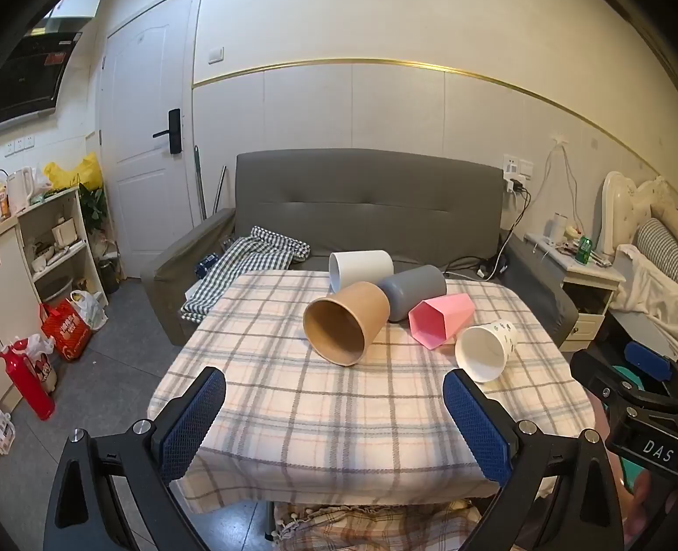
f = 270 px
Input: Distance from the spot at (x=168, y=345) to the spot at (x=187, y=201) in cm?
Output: 77
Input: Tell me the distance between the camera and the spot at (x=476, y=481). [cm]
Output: 19
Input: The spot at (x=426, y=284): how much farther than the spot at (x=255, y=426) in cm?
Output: 16
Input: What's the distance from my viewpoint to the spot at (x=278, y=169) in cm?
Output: 105
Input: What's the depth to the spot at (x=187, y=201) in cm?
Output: 126
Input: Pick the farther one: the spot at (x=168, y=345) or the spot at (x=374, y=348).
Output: spot at (x=168, y=345)
